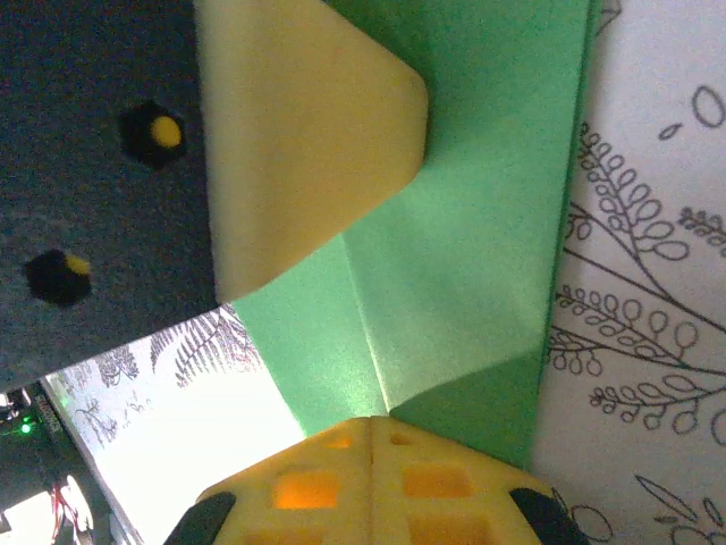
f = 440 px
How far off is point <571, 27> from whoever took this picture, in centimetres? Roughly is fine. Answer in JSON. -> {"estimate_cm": 5}
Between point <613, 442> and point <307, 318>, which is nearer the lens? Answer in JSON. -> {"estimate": "point <613, 442>"}
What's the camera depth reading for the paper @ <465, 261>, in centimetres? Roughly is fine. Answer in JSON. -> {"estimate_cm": 7}
